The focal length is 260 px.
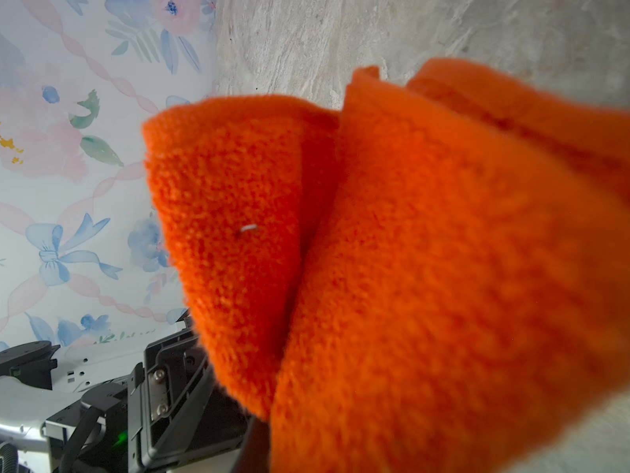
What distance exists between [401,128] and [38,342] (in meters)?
0.575

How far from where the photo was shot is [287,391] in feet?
0.201

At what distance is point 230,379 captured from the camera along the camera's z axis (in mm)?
63

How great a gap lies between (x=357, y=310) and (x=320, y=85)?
1.245ft

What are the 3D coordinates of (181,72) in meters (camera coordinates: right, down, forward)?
(-0.347, -0.397, 0.662)

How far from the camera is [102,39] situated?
0.552 m

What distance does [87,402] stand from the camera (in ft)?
0.769

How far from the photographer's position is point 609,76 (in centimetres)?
18.1

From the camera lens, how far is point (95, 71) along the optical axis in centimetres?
55.5

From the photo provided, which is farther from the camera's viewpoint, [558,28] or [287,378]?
[558,28]

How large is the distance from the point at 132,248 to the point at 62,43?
43.9cm

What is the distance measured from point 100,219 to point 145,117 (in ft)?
0.853

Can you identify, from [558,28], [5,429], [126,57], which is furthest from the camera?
[126,57]

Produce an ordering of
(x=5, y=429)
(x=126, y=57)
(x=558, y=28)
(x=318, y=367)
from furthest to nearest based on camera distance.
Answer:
1. (x=126, y=57)
2. (x=5, y=429)
3. (x=558, y=28)
4. (x=318, y=367)

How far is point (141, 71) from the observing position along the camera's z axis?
1.997ft

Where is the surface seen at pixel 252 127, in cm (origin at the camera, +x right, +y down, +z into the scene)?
(-1.5, -2.4, 6.3)

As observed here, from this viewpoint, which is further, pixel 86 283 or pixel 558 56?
pixel 86 283

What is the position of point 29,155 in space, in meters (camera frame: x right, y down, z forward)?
(-0.601, -0.159, 0.511)

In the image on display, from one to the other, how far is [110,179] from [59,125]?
0.135m

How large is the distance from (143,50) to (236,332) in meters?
0.798

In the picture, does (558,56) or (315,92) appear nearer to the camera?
(558,56)

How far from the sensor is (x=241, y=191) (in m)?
0.063

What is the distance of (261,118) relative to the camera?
0.208 feet
